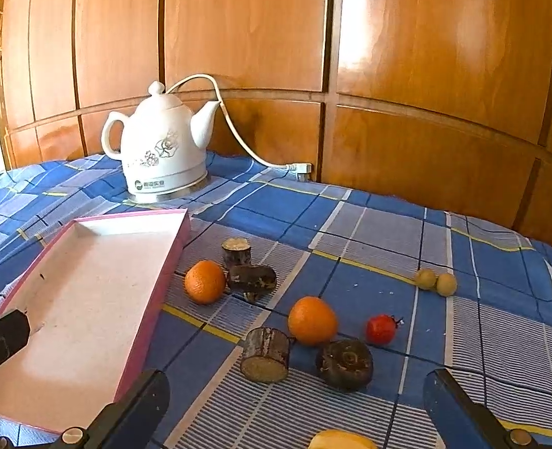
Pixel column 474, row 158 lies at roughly 44.2 cm from the camera.
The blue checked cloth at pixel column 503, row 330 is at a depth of 24.7 cm.
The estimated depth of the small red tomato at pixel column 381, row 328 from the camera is 23.5 cm.
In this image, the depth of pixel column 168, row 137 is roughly 45.5 cm.
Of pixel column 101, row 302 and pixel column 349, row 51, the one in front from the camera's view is pixel column 101, row 302.
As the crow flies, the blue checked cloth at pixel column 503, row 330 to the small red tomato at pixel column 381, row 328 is 15.4 cm.
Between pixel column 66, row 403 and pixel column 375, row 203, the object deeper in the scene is pixel column 375, row 203.
